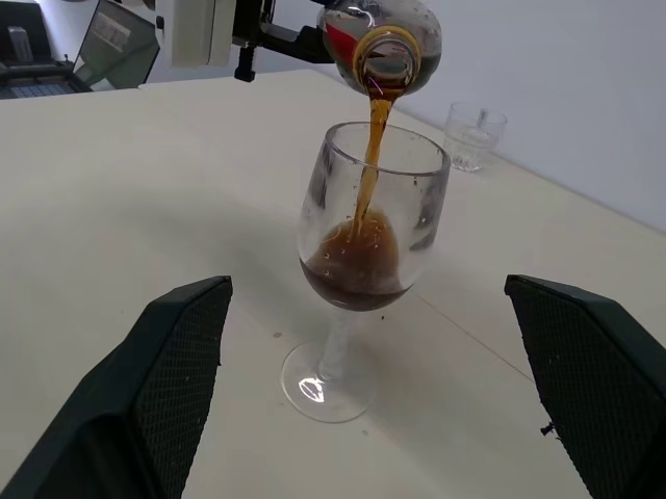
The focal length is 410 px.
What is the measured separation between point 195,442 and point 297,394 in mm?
207

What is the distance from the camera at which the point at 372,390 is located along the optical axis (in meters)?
0.289

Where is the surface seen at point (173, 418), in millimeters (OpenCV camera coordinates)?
(-25, 28, 68)

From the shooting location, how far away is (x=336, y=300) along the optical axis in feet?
0.676

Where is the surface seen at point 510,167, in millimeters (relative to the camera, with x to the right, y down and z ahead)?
(297, -130, 659)

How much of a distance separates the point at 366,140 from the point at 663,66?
1.734 feet

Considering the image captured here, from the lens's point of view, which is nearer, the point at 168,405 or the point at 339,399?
the point at 168,405

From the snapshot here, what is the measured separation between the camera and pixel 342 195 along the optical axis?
17.8 centimetres

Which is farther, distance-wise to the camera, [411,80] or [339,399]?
[339,399]

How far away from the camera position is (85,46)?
99.3 cm

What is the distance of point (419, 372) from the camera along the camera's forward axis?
309mm

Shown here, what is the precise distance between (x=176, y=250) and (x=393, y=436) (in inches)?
9.44

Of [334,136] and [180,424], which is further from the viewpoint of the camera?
[334,136]

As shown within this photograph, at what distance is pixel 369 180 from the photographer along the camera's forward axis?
0.170m

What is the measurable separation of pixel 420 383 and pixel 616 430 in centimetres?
24.7

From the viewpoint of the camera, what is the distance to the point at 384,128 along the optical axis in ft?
0.654

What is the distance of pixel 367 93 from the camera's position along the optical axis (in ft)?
0.640
